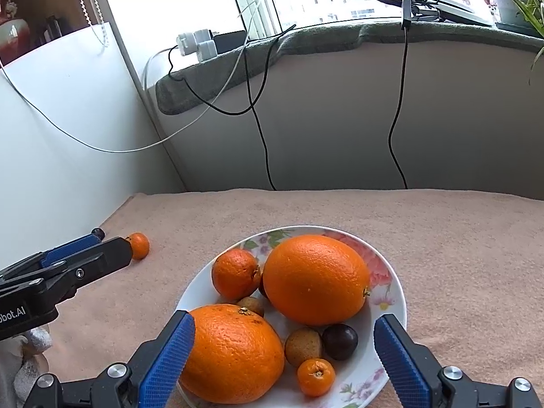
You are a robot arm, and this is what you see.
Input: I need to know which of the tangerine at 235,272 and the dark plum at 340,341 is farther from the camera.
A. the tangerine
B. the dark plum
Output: A
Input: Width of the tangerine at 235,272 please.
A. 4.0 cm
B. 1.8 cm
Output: A
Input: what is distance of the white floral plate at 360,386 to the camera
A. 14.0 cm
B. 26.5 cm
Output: A
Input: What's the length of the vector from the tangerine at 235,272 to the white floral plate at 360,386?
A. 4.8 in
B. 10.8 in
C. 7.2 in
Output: A
